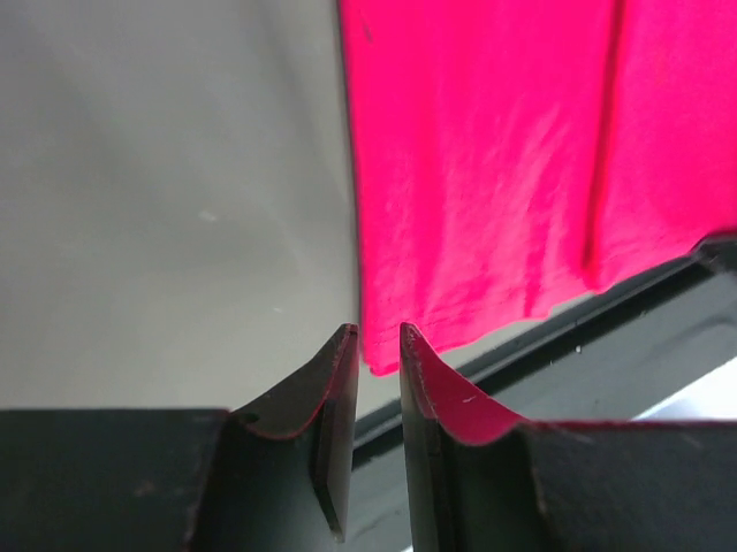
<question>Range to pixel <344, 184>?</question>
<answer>176 millimeters</answer>
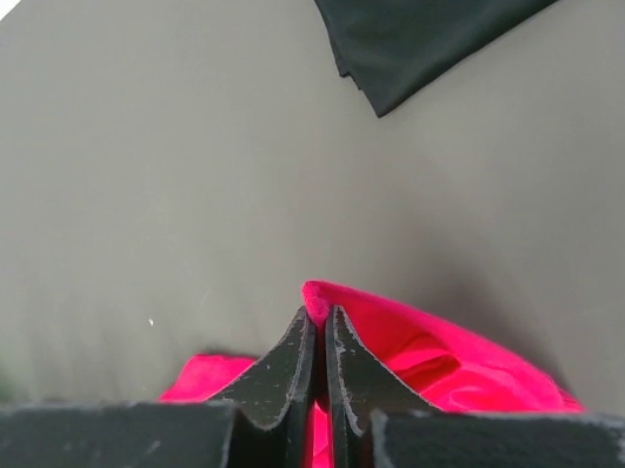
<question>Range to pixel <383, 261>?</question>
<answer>360 millimeters</answer>
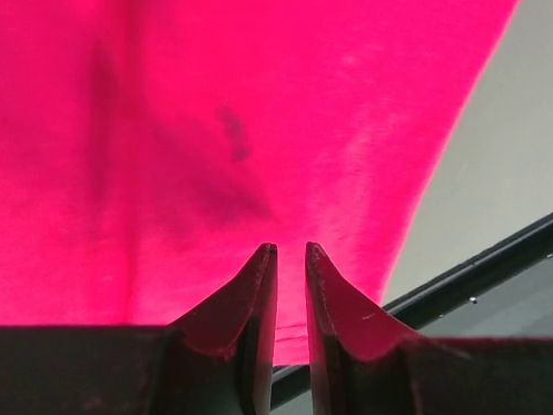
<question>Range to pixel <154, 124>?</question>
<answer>120 millimeters</answer>
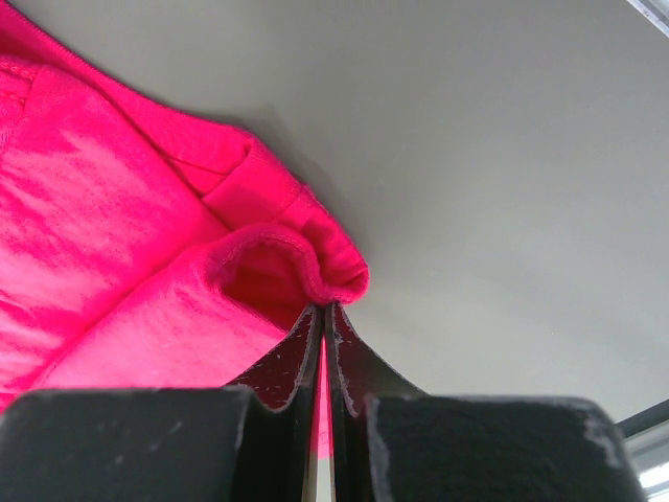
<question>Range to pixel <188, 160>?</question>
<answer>134 millimeters</answer>
